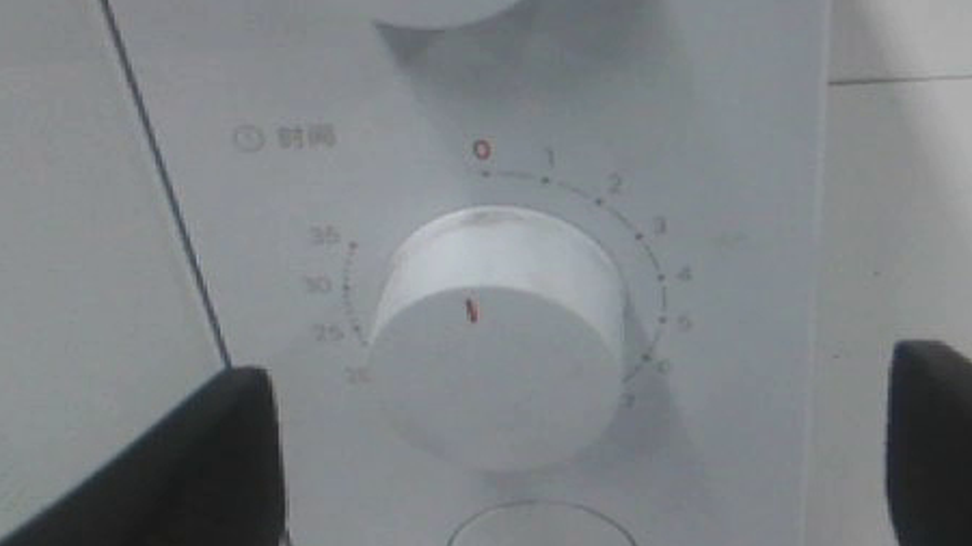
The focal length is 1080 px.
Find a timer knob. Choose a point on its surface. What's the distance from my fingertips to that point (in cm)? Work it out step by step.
Where the fingertips would meet: pixel (568, 426), depth: about 12.0 cm
Timer knob: pixel (504, 344), depth: about 14.3 cm
Forward = object depth - fingertip depth = 14.3 - 12.0 = 2.3 cm
Right of the fingertips: about -0.8 cm
Down from the fingertips: about -0.5 cm
Distance = sqrt(forward^2 + right^2 + down^2) = sqrt(2.3^2 + (-0.8)^2 + (-0.5)^2) = 2.5 cm
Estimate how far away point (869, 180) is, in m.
0.371
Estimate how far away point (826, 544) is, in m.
0.250
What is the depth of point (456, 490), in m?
0.185
